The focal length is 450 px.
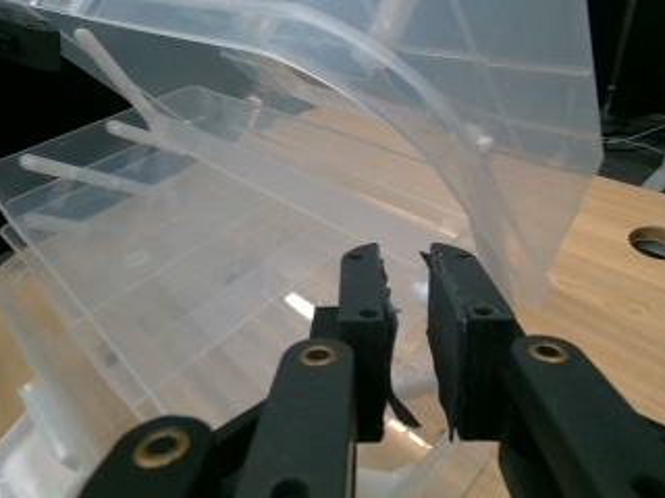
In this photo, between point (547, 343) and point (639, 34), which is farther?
point (639, 34)

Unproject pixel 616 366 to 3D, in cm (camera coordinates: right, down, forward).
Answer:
(20.1, 8.3, 30.4)

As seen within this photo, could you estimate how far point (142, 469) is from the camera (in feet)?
0.168

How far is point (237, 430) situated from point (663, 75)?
223.8 cm

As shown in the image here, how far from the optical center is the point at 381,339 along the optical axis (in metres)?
0.076

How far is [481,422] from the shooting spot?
0.077 m

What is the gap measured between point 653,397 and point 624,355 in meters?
0.034

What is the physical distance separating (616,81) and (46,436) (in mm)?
2198

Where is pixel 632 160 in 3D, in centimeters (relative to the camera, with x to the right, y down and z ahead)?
(113.2, -33.3, 161.1)

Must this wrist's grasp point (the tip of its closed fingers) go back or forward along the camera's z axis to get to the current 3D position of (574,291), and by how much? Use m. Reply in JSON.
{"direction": "forward", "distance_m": 0.252}

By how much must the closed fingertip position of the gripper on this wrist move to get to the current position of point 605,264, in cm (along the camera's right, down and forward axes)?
(22.5, 0.7, 27.0)

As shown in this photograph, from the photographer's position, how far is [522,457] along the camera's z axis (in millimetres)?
67

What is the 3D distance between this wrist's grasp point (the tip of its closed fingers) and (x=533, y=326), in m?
0.276

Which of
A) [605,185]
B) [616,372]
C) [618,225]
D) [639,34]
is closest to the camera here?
[616,372]

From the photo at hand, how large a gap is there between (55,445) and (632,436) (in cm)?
24.4

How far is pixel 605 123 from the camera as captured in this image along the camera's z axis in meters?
1.843

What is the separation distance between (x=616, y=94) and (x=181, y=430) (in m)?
2.254

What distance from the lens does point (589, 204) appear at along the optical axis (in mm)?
451

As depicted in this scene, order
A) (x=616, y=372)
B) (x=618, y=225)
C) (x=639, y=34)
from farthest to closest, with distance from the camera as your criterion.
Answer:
(x=639, y=34) > (x=618, y=225) > (x=616, y=372)

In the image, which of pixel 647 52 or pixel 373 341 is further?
pixel 647 52

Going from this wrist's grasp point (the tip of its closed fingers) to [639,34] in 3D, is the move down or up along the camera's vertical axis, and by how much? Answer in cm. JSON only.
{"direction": "up", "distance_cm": 84.0}

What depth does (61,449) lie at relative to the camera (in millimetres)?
215

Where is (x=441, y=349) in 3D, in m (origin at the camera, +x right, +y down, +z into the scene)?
(0.022, 0.020, 0.088)

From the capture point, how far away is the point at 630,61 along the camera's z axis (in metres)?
1.721

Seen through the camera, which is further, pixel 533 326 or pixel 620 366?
pixel 533 326

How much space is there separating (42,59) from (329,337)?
29.2cm

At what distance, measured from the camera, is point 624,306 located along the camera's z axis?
34.3cm
